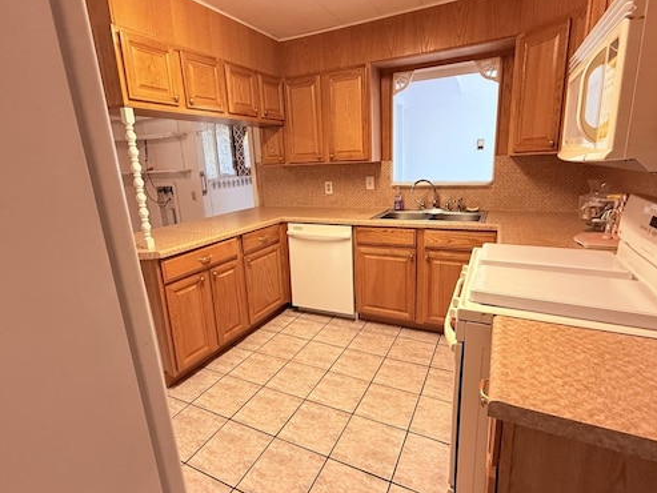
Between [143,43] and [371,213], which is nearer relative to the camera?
[143,43]

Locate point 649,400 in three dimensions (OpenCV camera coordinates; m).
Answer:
(0.60, 0.29, 0.65)

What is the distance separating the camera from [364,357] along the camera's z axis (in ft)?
7.89

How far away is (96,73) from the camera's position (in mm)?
512

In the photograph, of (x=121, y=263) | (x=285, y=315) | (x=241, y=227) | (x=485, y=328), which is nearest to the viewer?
(x=121, y=263)

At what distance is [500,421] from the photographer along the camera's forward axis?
0.78 m

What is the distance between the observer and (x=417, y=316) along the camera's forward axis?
105 inches

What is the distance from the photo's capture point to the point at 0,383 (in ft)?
1.39

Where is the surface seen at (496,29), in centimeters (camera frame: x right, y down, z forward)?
(114, -148, 232)

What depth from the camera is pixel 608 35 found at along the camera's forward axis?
1036mm

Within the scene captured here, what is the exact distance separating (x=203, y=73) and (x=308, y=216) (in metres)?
1.29

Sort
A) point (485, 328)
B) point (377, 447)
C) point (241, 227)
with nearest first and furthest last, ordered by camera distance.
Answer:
1. point (485, 328)
2. point (377, 447)
3. point (241, 227)

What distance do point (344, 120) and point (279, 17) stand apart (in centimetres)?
90

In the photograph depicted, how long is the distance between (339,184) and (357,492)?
2438 mm

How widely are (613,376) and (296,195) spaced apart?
3034 mm

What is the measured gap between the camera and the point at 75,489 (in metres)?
0.51

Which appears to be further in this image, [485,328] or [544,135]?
[544,135]

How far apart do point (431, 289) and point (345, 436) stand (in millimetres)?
1230

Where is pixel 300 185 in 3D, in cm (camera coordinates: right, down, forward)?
(-28, -61, 346)

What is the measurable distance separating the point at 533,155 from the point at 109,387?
2779 mm

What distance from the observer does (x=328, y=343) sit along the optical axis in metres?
2.61

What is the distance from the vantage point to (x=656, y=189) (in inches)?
62.1

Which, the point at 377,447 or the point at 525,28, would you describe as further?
the point at 525,28
